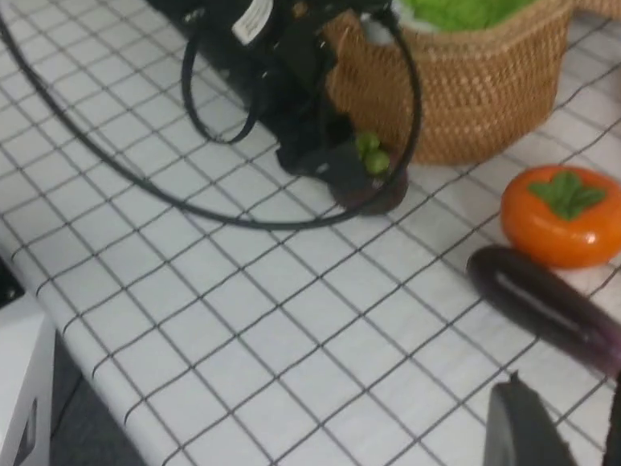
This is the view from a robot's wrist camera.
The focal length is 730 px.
Between point (132, 435) and point (442, 221), the one that comes first in depth is point (132, 435).
The Euclidean distance from point (183, 221) to point (274, 39) measures 23.1 centimetres.
Point (369, 348) lies at roughly 51.6 centimetres from the camera.
The camera depth at point (274, 39) is 43.0 centimetres.
